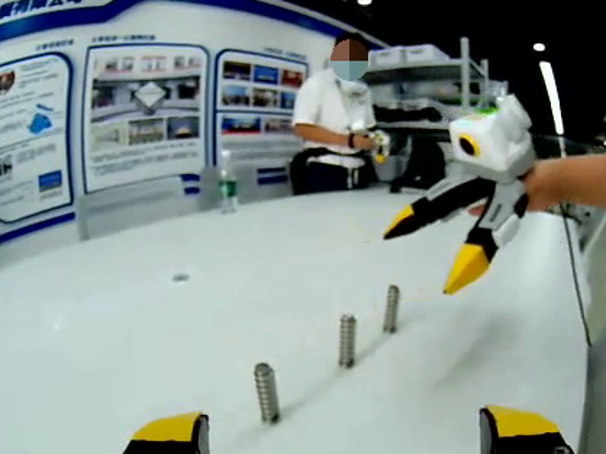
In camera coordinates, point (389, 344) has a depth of 31.2 centimeters.
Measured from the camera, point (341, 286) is 46.7 centimeters away.
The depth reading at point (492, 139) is 23.6 centimeters.
